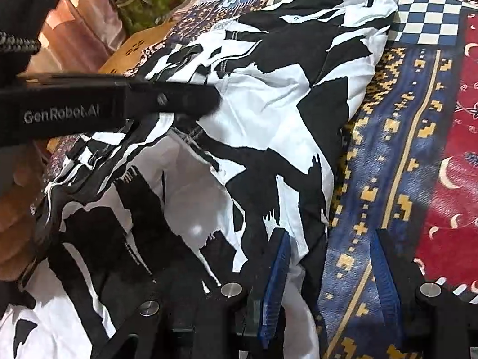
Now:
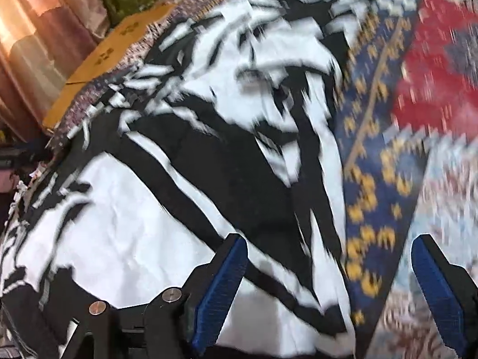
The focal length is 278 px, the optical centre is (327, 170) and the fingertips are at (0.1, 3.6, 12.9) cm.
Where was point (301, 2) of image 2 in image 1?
[291, 24]
